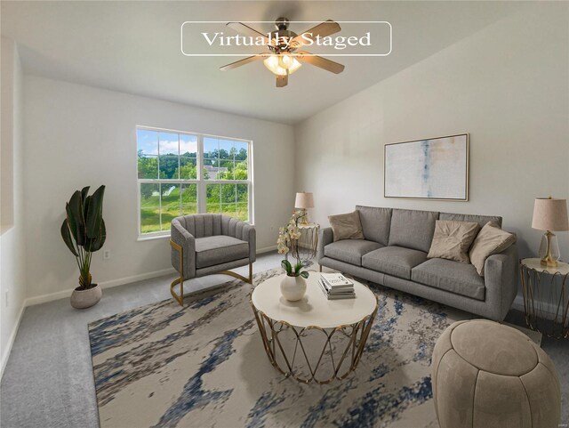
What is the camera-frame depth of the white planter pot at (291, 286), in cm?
186.8
